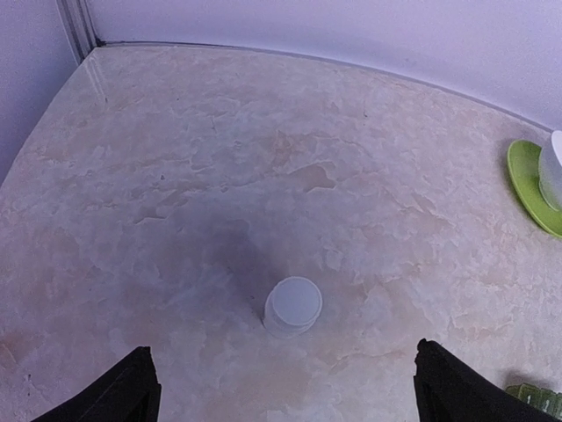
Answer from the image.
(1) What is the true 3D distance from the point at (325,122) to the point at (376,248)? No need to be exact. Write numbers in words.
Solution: Fourteen centimetres
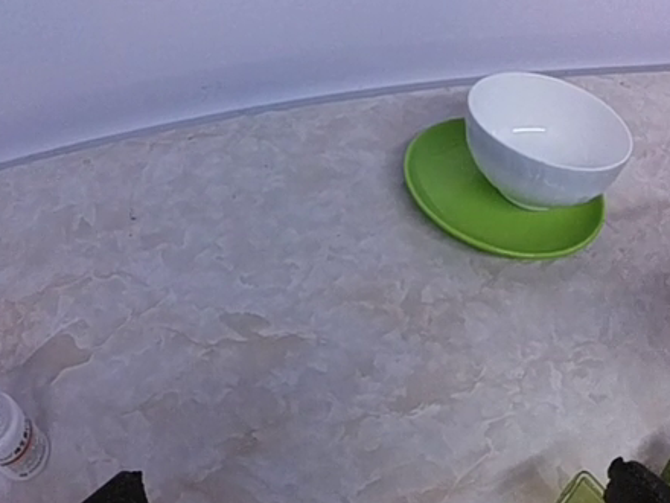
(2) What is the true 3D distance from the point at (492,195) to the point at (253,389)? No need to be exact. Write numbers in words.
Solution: Twenty-two centimetres
